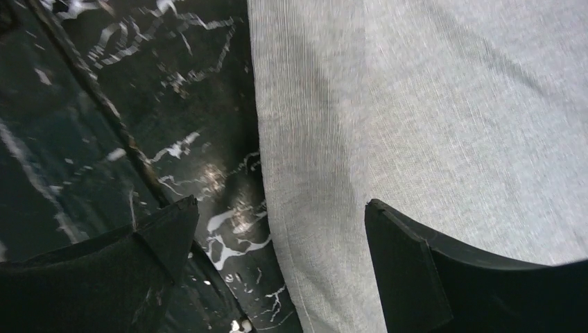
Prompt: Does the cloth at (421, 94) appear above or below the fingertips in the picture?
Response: above

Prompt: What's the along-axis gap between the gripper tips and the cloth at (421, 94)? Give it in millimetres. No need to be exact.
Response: approx. 116 mm

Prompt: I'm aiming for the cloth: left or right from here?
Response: right

